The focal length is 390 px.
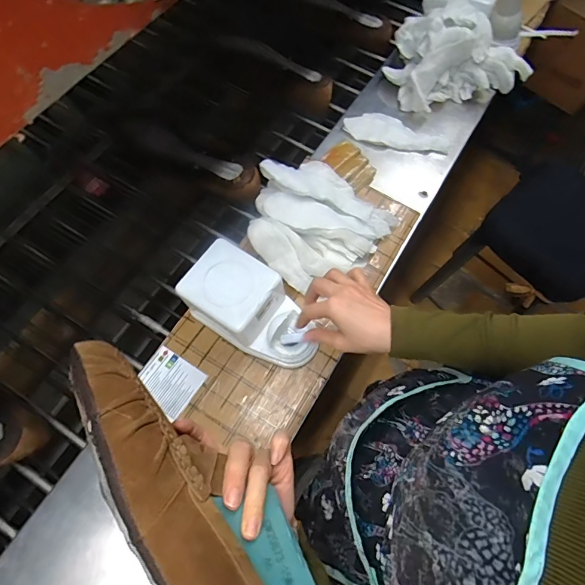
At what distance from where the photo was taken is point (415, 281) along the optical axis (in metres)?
1.512

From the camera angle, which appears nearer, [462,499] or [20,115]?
[462,499]

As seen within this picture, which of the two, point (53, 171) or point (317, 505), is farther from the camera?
point (53, 171)

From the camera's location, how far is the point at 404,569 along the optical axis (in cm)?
21.6

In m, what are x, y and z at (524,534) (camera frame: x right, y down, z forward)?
(0.117, 0.121, 0.190)

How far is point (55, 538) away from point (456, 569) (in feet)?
1.789

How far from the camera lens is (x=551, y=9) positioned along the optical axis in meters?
0.966

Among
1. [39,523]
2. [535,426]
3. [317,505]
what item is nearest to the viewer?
[535,426]

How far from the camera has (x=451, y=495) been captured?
0.728ft

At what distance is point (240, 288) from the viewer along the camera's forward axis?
0.511m

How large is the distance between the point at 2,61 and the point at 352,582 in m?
0.496

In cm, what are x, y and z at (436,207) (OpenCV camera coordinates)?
(61.4, -36.3, 158.3)

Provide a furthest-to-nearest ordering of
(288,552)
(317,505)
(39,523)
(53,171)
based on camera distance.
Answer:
(53,171)
(39,523)
(317,505)
(288,552)

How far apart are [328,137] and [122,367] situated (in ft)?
2.016

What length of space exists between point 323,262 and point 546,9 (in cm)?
97.3

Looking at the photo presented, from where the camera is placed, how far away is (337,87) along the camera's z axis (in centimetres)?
82.7

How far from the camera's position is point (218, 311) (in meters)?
0.498

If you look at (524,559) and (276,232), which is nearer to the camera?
(524,559)

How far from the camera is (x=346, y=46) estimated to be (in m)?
0.933

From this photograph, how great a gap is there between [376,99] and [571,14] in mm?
816

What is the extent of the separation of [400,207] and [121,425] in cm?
55.8

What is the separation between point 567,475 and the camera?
18.7 centimetres

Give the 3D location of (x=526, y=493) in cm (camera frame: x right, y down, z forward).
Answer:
(12.4, 10.6, 19.9)
